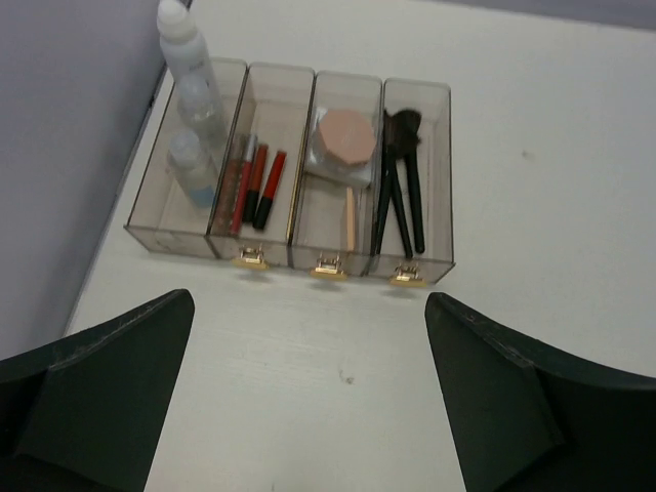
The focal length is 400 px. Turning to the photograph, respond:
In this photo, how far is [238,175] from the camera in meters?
0.46

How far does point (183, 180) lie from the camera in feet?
1.25

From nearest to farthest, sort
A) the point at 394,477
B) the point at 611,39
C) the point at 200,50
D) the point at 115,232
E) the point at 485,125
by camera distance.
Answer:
the point at 394,477 → the point at 200,50 → the point at 115,232 → the point at 485,125 → the point at 611,39

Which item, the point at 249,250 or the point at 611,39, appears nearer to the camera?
the point at 249,250

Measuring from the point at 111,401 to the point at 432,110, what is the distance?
0.49 meters

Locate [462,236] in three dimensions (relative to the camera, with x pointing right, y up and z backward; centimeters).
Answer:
(15.7, 1.8, -45.4)

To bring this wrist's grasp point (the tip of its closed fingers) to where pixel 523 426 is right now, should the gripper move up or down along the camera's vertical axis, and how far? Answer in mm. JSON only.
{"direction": "down", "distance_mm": 17}

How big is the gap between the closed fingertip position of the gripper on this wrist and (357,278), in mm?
285

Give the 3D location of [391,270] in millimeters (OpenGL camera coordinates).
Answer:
(67, -18, -398)

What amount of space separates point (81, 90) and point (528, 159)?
1.709 feet

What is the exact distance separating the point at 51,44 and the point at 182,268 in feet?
0.80

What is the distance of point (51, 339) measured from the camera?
1.342 ft

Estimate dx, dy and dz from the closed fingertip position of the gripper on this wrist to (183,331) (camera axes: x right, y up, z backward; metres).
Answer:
(-0.044, -0.011, 0.007)

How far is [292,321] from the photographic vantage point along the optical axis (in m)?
0.41

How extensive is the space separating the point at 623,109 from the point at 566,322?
31.7 centimetres

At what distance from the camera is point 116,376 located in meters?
0.10

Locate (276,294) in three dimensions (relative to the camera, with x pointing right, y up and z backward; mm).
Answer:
(-50, -45, -423)

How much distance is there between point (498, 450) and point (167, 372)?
97 millimetres

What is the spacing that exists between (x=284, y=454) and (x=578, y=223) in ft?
1.35

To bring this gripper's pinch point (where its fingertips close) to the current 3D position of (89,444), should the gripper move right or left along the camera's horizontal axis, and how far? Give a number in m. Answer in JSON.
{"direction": "left", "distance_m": 0.045}

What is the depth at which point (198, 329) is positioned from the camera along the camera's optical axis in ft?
1.34

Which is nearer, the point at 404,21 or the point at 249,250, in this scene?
the point at 249,250

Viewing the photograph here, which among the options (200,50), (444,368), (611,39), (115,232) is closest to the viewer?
(444,368)

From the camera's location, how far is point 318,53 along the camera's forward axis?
21.55 inches

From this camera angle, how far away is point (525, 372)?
0.250ft

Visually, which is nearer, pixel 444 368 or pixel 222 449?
pixel 444 368

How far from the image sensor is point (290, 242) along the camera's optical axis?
16.10 inches
